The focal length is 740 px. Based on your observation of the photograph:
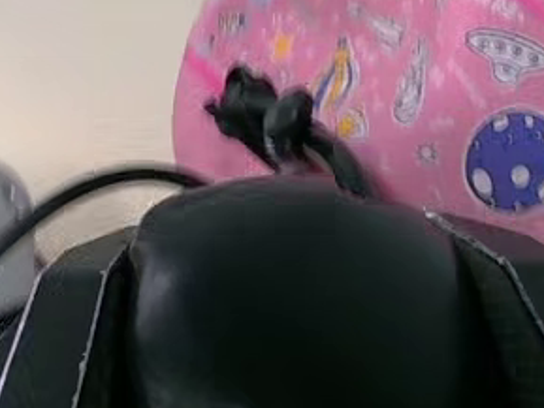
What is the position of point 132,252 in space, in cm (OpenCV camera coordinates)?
(-1.5, 0.5, 7.9)

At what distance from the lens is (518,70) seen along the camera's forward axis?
199mm

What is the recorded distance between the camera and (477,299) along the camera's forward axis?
7.8 cm

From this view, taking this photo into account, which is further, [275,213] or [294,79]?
[294,79]

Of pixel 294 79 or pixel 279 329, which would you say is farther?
pixel 294 79

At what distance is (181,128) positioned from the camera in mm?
265

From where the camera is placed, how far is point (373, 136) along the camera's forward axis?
20.3 cm

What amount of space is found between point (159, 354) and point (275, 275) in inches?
0.54

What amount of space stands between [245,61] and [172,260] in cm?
17.5

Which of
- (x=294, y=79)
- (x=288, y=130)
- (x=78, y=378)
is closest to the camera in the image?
(x=78, y=378)

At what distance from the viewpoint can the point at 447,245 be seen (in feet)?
0.269

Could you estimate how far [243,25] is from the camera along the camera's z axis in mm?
246

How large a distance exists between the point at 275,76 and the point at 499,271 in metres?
0.159

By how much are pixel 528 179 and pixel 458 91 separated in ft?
0.099

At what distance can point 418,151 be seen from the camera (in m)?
0.201

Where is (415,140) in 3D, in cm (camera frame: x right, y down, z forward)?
(3.8, -1.7, 20.1)

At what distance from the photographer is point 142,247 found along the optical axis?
7.7 cm

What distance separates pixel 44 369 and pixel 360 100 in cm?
15.4

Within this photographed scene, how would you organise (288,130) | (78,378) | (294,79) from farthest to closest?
(294,79) > (288,130) > (78,378)

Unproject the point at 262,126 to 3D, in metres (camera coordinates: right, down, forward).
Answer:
(-0.003, -0.019, 0.180)

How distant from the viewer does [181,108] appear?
268mm
